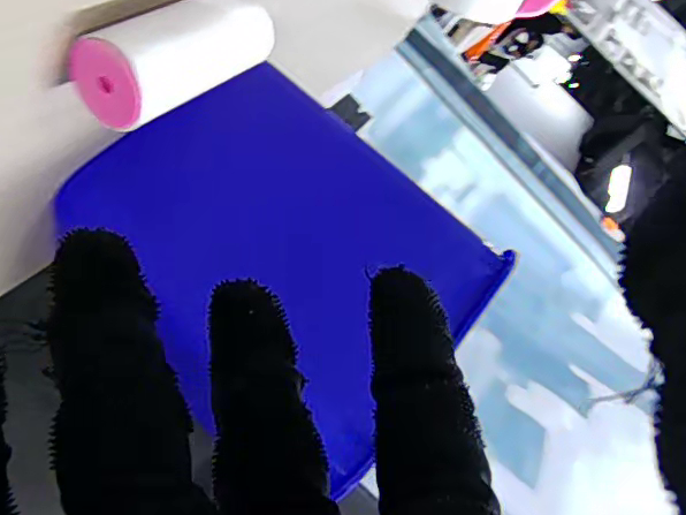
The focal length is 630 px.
versus the blue bin at x=244, y=190, the white roll at x=146, y=63 in camera depth: closer
To reach the horizontal middle of the picture, the white roll at x=146, y=63 must slide right.
